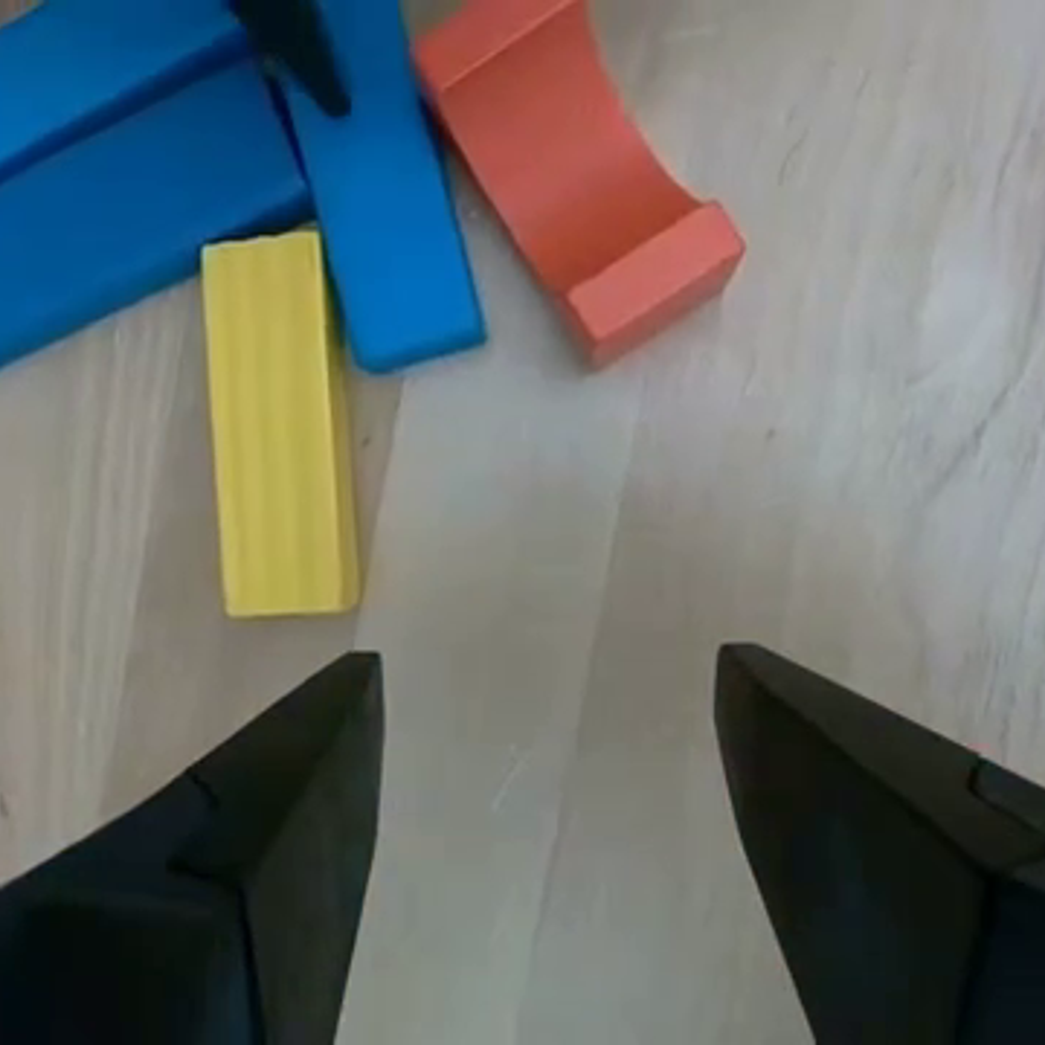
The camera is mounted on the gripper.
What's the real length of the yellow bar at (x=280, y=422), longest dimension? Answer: 7.1 cm.
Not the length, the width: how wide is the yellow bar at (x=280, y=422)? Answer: 2.7 cm.
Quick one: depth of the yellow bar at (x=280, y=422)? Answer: 17.9 cm.
